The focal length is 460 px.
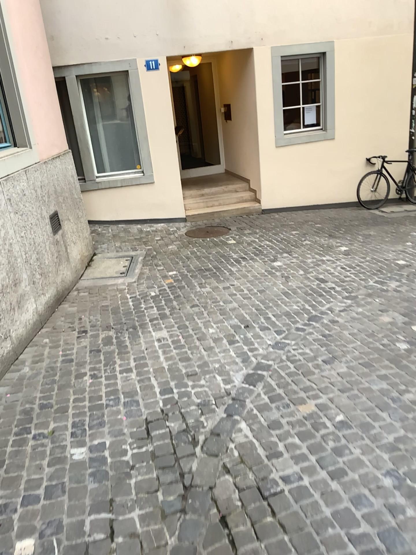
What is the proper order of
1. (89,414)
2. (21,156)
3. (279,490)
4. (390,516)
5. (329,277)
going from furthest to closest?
(329,277) → (21,156) → (89,414) → (279,490) → (390,516)

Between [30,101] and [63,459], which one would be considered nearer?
[63,459]

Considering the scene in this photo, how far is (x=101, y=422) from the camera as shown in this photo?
265 cm

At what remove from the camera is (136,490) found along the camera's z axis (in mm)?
2141

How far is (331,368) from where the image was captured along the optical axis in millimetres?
3031

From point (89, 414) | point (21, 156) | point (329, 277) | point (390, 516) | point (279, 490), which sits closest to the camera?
point (390, 516)

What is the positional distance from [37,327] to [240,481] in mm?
2516

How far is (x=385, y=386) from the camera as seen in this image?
275cm

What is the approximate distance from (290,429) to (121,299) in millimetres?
2535

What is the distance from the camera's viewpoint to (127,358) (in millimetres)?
3381

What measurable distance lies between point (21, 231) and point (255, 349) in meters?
2.23

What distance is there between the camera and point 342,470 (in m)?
2.10

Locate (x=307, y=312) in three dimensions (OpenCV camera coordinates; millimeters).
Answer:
(870, 352, 3988)

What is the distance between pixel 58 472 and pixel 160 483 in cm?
52

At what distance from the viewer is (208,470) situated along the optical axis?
2.22 meters

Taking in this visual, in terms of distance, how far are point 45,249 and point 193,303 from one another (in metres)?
1.57

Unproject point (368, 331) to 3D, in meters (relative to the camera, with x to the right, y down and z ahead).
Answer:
(1.24, 0.46, 3.54)

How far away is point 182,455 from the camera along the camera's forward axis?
235cm

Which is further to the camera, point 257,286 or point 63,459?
point 257,286

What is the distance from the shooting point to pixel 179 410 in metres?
2.72

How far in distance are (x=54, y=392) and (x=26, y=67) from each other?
11.7 feet

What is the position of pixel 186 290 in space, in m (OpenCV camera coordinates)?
(-0.21, 0.19, 4.61)
